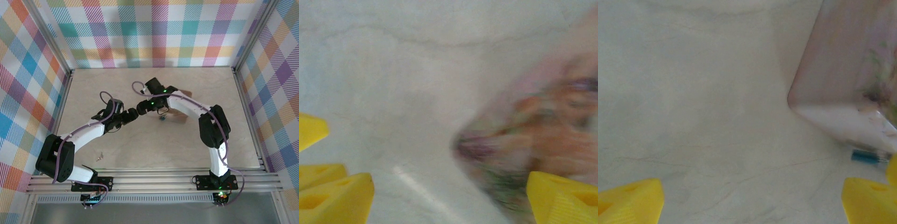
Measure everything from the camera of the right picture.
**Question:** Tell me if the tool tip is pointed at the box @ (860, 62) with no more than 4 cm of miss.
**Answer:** no

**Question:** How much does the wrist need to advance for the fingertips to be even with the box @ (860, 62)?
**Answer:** 79 mm

